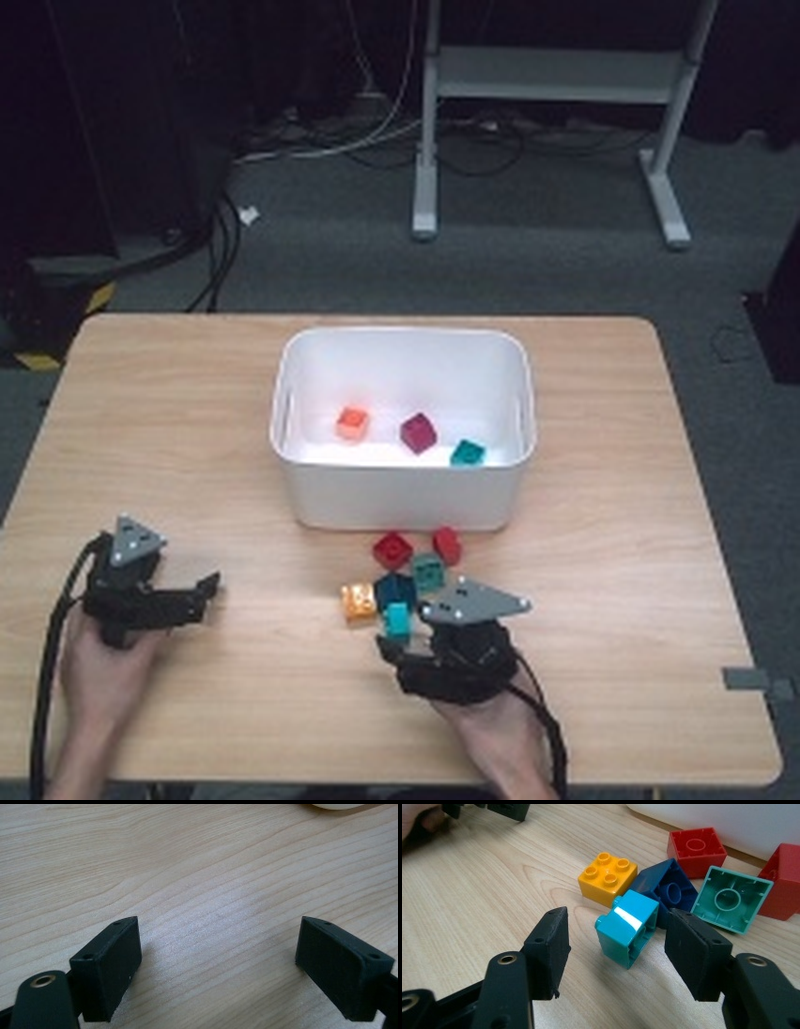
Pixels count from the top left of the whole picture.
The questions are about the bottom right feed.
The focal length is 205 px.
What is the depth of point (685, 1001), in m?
0.108
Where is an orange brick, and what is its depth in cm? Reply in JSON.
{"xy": [607, 876], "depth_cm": 13.7}
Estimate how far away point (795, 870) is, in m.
0.107
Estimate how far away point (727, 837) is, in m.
0.149
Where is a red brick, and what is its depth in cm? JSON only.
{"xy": [697, 849], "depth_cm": 14.7}
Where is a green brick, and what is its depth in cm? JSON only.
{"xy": [730, 898], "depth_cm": 12.0}
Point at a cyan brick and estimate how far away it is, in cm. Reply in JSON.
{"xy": [627, 927], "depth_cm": 10.2}
